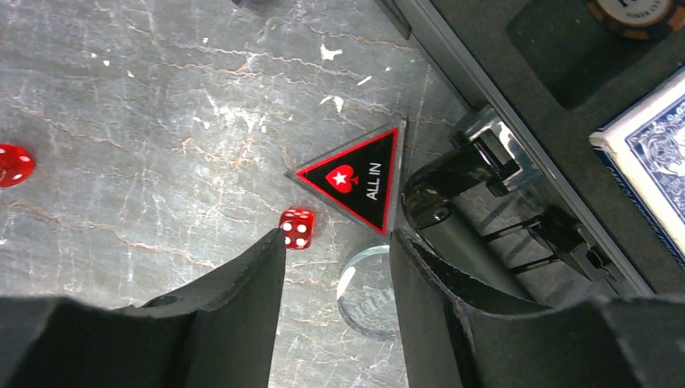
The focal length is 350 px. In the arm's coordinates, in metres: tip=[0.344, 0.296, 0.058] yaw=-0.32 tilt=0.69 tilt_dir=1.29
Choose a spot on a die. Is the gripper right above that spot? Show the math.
Die: at (296, 229)
Spot straight below the gripper: (340, 210)
Error right in the picture ≈ -0.024 m
Error up in the picture ≈ -0.011 m
Picture right, in the arm's axes = (cos(yaw), sin(yaw)) = (cos(-0.32), sin(-0.32)) = (0.949, -0.315)
Picture up, in the arm's axes = (-sin(yaw), cos(yaw)) = (0.315, 0.949)
Move = error right × picture right + error up × picture up = -0.024 × (0.949, -0.315) + (-0.011) × (0.315, 0.949) = (-0.026, -0.003) m
New position = tip + move = (0.344, 0.296) + (-0.026, -0.003) = (0.318, 0.293) m
Distance to move = √((-0.026)² + (-0.003)²) = 0.026 m
Lined up (within 0.02 m)? 0.026 ≥ 0.02, so no
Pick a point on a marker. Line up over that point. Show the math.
Marker: at (355, 178)
Spot straight below the gripper: (340, 210)
Error right in the picture ≈ 0.009 m
Error up in the picture ≈ 0.018 m
Picture right, in the arm's axes = (cos(yaw), sin(yaw)) = (cos(-0.32), sin(-0.32)) = (0.949, -0.315)
Picture up, in the arm's axes = (-sin(yaw), cos(yaw)) = (0.315, 0.949)
Move = error right × picture right + error up × picture up = 0.009 × (0.949, -0.315) + 0.018 × (0.315, 0.949) = (0.014, 0.014) m
New position = tip + move = (0.344, 0.296) + (0.014, 0.014) = (0.358, 0.310) m
Distance to move = √(0.014² + 0.014²) = 0.01980 m
Lined up before the move (within 0.02 m)? 0.01980 < 0.02, so yes
